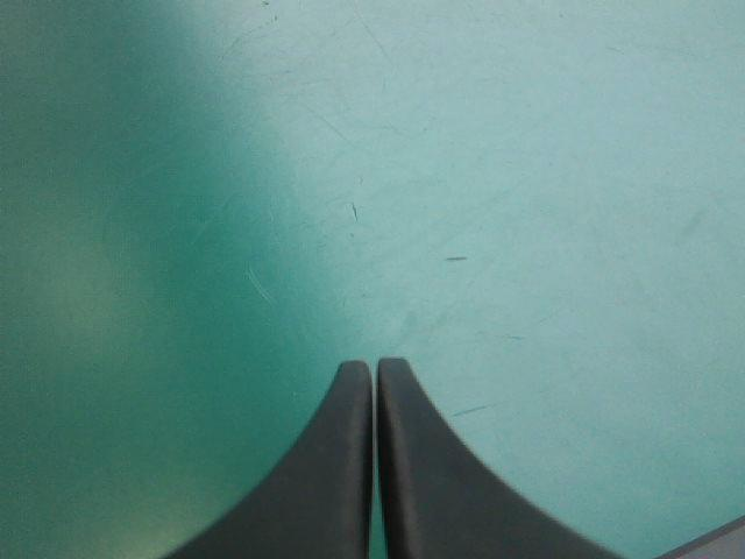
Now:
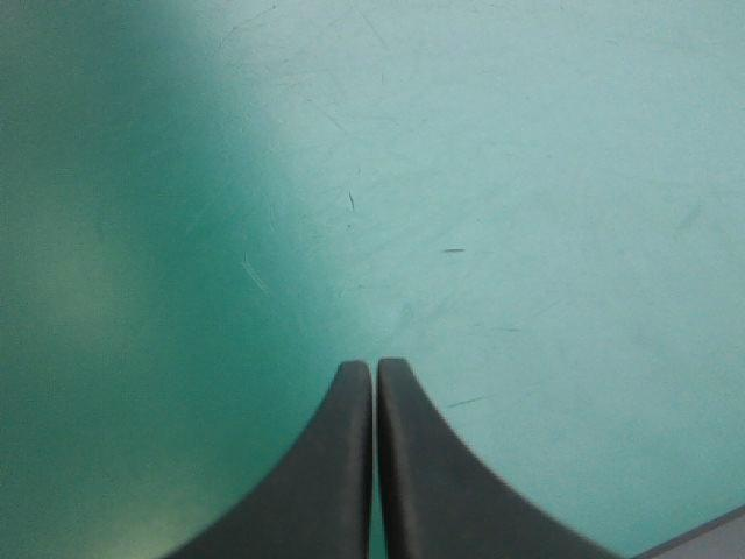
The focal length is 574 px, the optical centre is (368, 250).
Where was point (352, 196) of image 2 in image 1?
[354, 205]
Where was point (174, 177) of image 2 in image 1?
[178, 187]
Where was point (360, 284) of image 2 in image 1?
[363, 293]
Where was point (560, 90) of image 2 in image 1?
[561, 98]
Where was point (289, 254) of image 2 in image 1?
[292, 263]
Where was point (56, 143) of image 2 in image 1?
[61, 155]
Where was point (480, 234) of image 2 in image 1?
[482, 242]
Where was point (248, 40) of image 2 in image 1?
[251, 51]
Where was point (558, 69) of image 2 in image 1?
[558, 77]
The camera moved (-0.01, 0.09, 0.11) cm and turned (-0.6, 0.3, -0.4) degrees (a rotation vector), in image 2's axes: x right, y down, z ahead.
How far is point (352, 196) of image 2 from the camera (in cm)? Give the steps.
In image 1: (354, 205)
Lens distortion: small
Without the rotation = (354, 205) rotated by (0.6, -0.3, 0.4) degrees = (351, 199)
Shift in y = 199 - 196 = 3 px, too small to triangulate
Depth by eye ≈ 25.2 cm
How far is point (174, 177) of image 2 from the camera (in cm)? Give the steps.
In image 1: (178, 187)
Lens distortion: small
Without the rotation = (178, 187) rotated by (0.6, -0.3, 0.4) degrees = (175, 179)
Shift in y = 179 - 177 = 2 px, too small to triangulate
Depth by eye ≈ 26.3 cm
